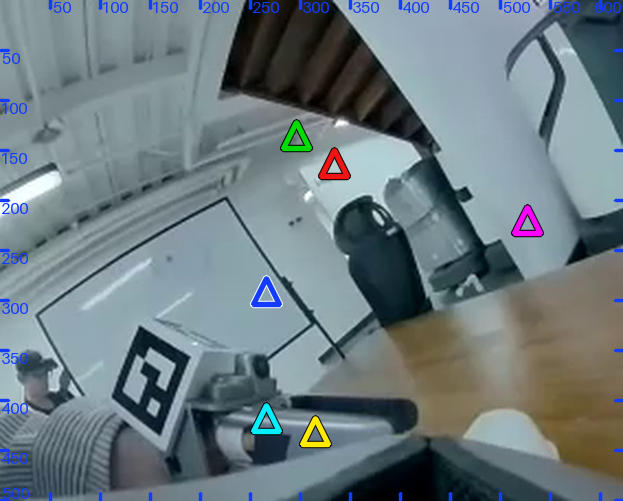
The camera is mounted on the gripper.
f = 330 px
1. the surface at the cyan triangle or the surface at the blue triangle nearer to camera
surface at the cyan triangle
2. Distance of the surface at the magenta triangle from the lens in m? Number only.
1.20
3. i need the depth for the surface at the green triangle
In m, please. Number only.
4.29
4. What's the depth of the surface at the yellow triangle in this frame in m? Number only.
0.15
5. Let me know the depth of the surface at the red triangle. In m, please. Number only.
4.23
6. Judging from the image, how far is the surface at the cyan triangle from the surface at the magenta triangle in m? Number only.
1.40
